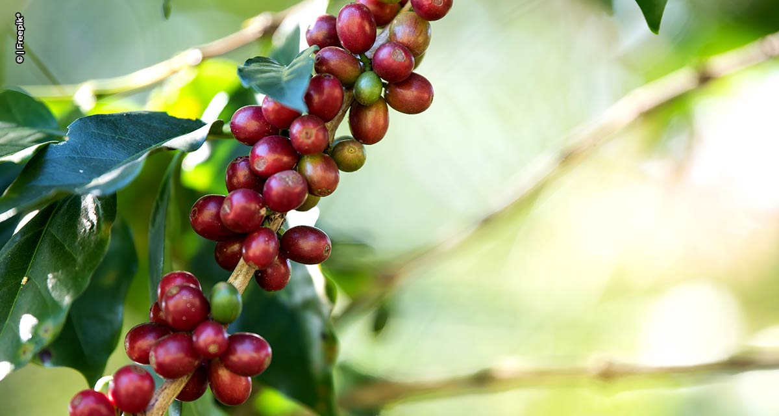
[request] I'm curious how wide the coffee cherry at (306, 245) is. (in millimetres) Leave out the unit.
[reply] 15
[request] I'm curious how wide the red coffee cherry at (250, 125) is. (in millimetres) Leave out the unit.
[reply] 12
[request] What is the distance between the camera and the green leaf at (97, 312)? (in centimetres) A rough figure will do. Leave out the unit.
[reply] 36
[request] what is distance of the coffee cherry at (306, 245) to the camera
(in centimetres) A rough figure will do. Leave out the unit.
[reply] 29
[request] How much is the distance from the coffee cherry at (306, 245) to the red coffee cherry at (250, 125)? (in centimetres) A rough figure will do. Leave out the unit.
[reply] 4
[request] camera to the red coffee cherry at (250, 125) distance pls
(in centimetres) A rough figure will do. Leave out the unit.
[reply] 30
